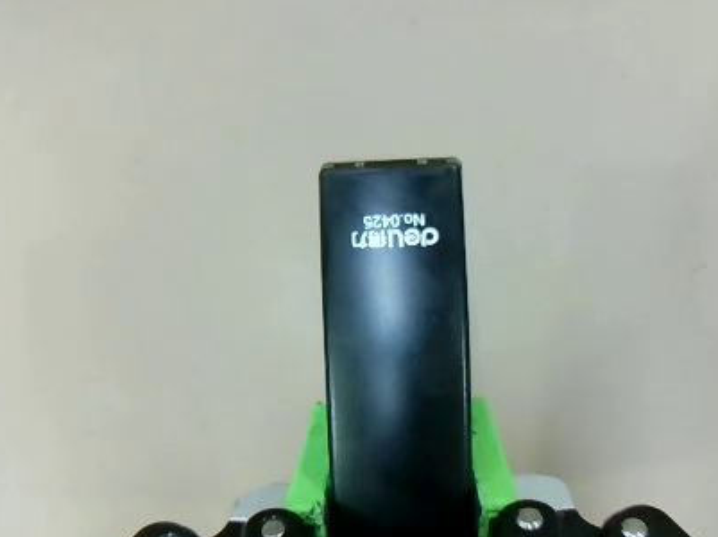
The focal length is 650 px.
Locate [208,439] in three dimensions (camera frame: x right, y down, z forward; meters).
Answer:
(-0.065, 0.073, 0.270)

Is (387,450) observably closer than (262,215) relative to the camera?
Yes

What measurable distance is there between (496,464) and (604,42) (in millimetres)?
216

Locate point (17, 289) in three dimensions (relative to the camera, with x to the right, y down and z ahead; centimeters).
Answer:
(-16.7, 0.9, 29.0)

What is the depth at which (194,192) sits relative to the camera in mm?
282

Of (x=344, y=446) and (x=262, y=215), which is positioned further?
(x=262, y=215)

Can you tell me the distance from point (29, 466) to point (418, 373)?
0.25 metres

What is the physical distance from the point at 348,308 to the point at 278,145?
0.17 meters

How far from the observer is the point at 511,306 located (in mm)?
260

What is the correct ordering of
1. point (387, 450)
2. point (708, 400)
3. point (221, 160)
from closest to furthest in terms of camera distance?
point (387, 450), point (708, 400), point (221, 160)

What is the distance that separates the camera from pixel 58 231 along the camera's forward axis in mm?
290

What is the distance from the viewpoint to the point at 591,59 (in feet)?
0.87

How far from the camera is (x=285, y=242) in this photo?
0.901 ft

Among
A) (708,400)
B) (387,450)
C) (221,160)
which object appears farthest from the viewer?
(221,160)

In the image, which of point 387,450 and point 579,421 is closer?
point 387,450

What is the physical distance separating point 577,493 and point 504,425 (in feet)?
0.14

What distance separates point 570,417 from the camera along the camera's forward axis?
25.2cm

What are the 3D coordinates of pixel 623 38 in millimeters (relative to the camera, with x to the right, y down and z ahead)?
(119, -104, 266)

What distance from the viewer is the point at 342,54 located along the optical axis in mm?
280

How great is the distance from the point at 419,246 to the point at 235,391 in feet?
0.56

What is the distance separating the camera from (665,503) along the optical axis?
0.24 metres

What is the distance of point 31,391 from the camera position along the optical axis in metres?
0.28
